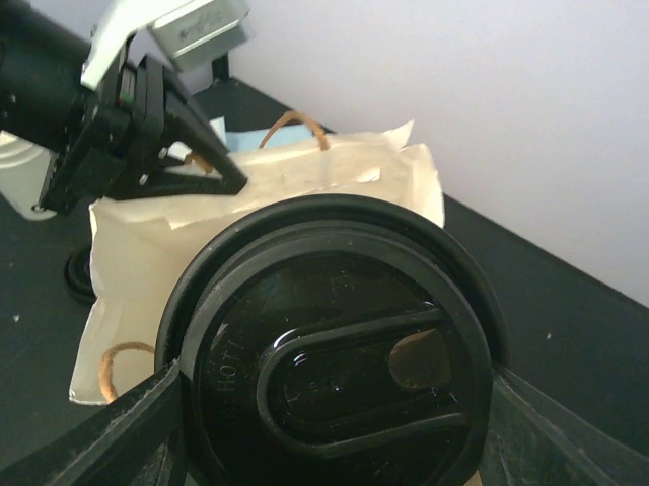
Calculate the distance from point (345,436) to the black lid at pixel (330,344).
About 0.9 inches apart.
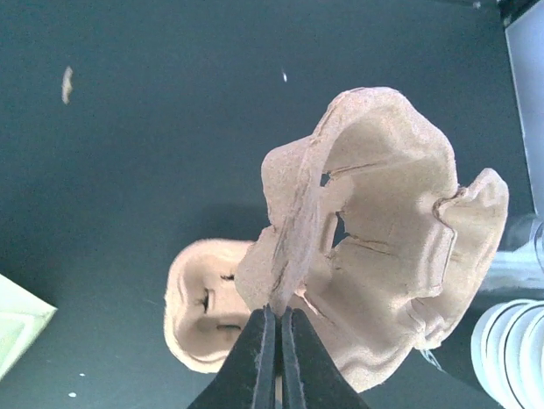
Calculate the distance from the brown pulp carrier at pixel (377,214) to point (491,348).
About 7.5 inches apart.
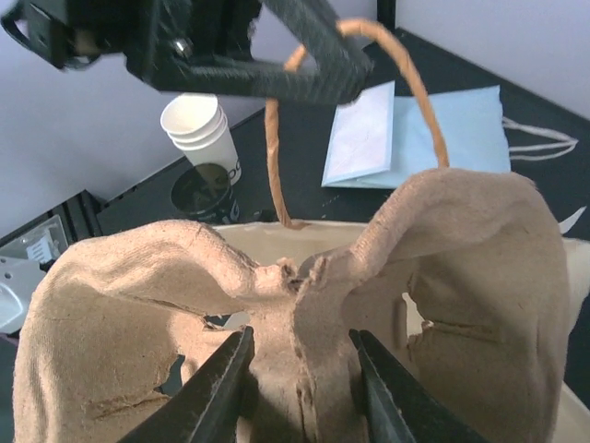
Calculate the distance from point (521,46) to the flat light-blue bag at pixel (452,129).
About 7.6 inches apart.
